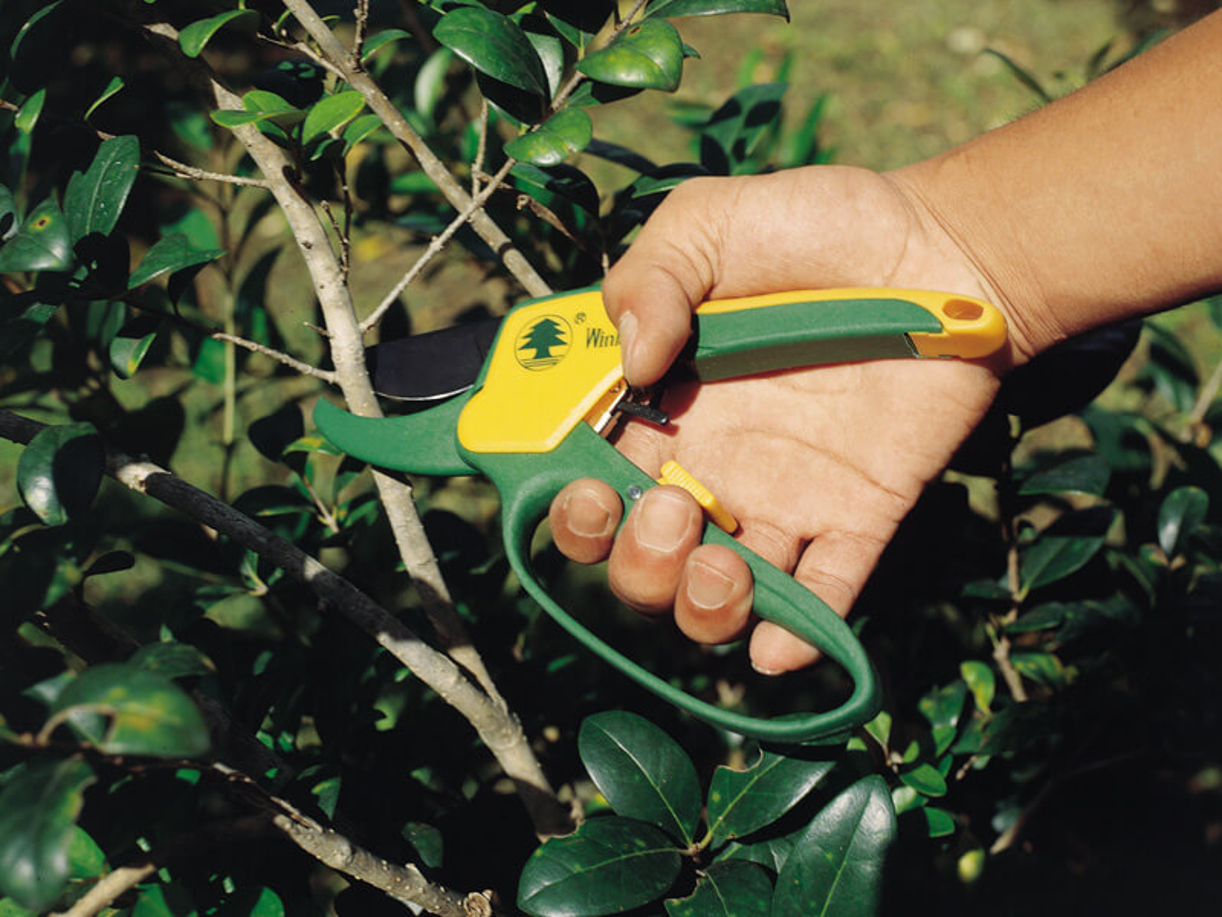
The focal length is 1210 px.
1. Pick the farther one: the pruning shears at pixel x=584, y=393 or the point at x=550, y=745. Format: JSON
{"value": "point at x=550, y=745"}
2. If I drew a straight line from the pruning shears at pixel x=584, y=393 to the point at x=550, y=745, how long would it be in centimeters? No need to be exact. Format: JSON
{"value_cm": 15}
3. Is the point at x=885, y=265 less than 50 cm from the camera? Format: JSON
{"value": true}
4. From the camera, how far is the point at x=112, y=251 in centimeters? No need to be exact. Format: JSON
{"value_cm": 31}
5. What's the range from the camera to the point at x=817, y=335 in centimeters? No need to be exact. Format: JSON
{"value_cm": 35}
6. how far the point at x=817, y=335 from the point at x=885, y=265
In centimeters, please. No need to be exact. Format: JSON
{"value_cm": 8}
